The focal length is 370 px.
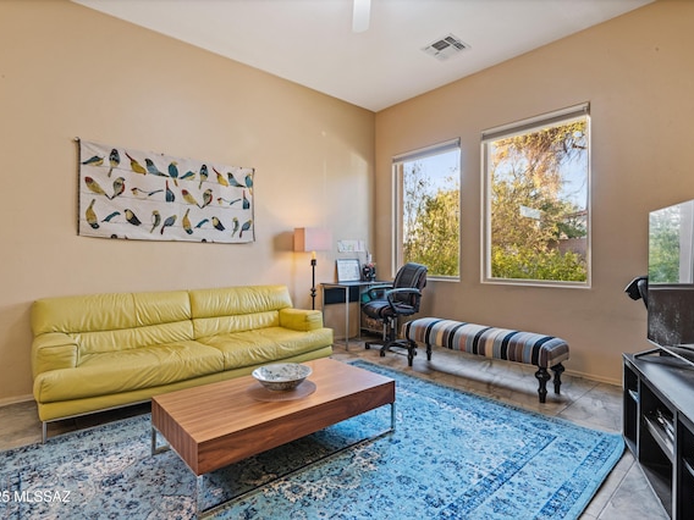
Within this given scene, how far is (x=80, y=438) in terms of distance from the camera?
7.55ft

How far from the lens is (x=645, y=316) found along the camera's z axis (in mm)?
2987

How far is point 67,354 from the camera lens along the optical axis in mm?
2387

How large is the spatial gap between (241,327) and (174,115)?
85.7 inches

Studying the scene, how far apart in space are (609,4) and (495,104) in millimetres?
1216

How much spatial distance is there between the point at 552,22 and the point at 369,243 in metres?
3.21

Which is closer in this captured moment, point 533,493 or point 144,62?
point 533,493

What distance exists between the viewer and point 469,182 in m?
4.27

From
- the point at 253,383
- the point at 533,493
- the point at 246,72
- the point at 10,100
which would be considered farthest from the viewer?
the point at 246,72

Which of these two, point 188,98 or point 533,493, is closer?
point 533,493

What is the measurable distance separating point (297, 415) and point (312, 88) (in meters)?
4.07

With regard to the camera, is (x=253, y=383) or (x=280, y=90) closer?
(x=253, y=383)

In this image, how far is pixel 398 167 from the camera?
17.2ft

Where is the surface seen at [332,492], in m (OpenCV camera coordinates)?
(-0.06, 1.09, 1.74)

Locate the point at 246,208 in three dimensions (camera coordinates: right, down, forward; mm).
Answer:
(-1108, -573, 4110)

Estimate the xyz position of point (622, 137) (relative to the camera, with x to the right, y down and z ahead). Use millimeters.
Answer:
(2387, -1064, 3139)

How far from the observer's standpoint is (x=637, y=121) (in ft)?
10.0

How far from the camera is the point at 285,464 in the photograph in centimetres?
198

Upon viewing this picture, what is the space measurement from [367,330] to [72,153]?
3698 mm

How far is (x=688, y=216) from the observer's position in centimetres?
179

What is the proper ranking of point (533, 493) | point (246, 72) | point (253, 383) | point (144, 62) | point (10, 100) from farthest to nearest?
1. point (246, 72)
2. point (144, 62)
3. point (10, 100)
4. point (253, 383)
5. point (533, 493)

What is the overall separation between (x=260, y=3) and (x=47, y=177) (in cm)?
223

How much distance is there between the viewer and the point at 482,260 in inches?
164
